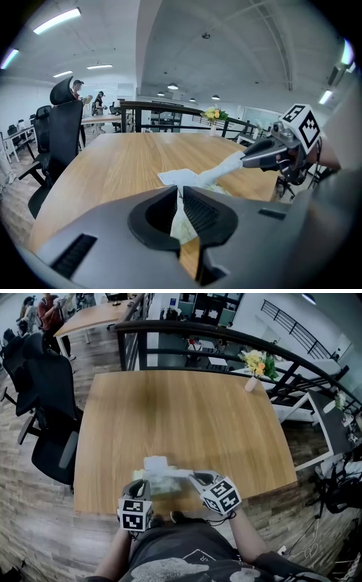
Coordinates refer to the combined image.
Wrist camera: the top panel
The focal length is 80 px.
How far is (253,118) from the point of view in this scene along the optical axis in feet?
14.160

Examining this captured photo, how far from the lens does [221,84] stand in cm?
427.1

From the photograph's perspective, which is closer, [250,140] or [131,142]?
[131,142]

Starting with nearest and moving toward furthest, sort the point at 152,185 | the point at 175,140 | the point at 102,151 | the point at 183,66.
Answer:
1. the point at 152,185
2. the point at 102,151
3. the point at 175,140
4. the point at 183,66

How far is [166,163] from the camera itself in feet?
1.089

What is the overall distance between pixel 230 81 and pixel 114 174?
5919mm

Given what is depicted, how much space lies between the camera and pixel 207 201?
0.215 ft

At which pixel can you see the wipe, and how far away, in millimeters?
[223,169], 172 millimeters

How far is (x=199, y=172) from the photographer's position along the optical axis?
0.311 meters

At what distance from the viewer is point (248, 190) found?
230 millimetres

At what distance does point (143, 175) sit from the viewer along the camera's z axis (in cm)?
25.4

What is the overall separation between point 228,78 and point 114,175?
5.632 m

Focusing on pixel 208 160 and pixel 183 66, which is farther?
pixel 183 66

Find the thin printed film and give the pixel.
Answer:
(182, 223)

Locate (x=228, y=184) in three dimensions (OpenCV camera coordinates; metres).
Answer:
(0.167, 0.138, 0.260)

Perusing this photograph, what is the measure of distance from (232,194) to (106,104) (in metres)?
5.907

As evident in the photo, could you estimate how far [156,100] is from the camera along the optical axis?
20.174 ft

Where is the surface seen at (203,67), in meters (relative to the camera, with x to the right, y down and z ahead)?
(1.086, -3.661, 3.129)

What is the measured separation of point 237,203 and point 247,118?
6.546 m
